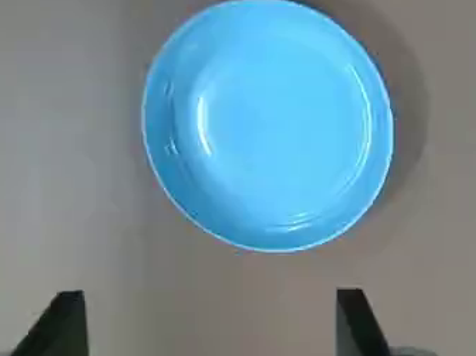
the blue plate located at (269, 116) lateral displacement from the fingertips: Right: 1.0 inches.
the blue plate vertical misalignment, end effector frame: Up: 0.8 inches.
axial distance tip to the blue plate: 10.6 inches.
